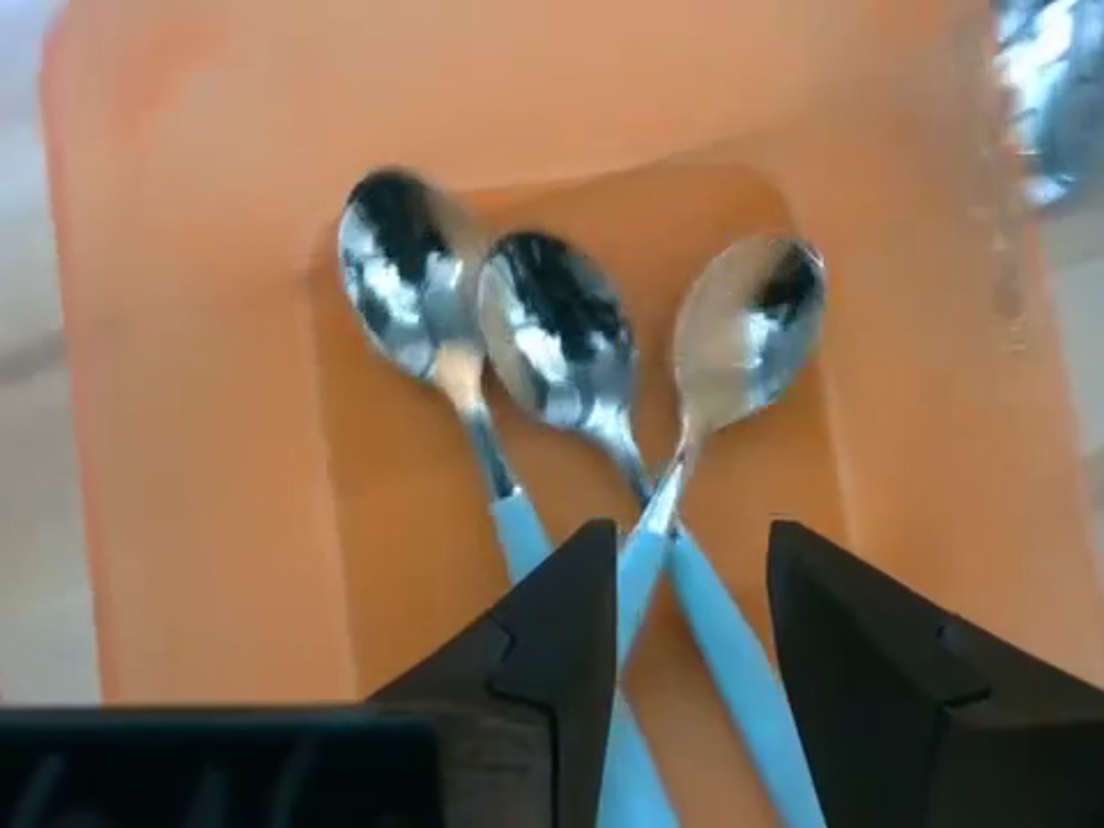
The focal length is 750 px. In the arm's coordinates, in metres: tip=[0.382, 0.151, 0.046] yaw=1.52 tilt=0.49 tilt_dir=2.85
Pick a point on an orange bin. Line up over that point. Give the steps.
Orange bin: at (187, 371)
Where the gripper would land: (657, 542)
Error right in the picture: about -0.095 m
Error up in the picture: about 0.035 m
Picture right, in the arm's axes = (cos(yaw), sin(yaw)) = (cos(1.52), sin(1.52)) = (0.051, 0.999)
Picture up, in the arm's axes = (-sin(yaw), cos(yaw)) = (-0.999, 0.051)
Move = error right * picture right + error up * picture up = -0.095 * (0.051, 0.999) + 0.035 * (-0.999, 0.051) = (-0.040, -0.093) m
Goal = tip + move = (0.382, 0.151) + (-0.040, -0.093) = (0.342, 0.058) m
Distance to move = sqrt((-0.040)^2 + (-0.093)^2) = 0.101 m
Lined up before the move (within 0.02 m)? 0.101 >= 0.02, so no
